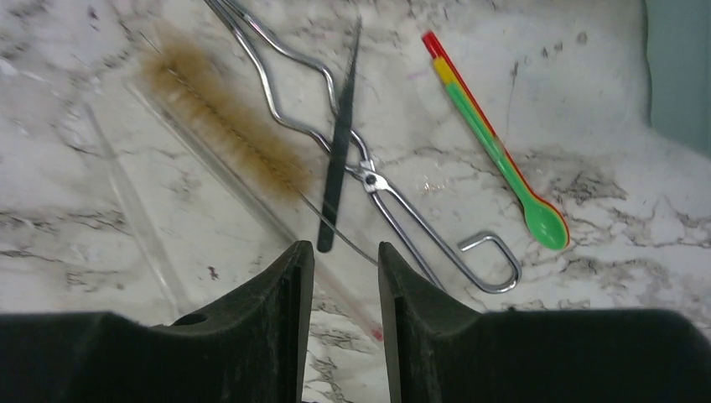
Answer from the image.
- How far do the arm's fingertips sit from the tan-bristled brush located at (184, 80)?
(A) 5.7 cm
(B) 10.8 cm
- B
